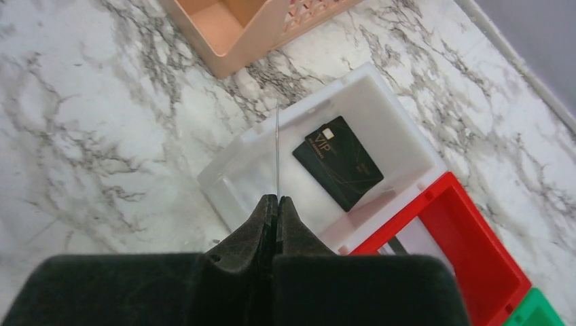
If the robot picked up the white bin at (242, 178), which horizontal direction would it need to carry it to reach the black credit card?
A. right B. left
Answer:
A
With the gripper camera view in mind, would the black credit card be narrower than 3.5 cm?
A. Yes B. No
Answer:
B
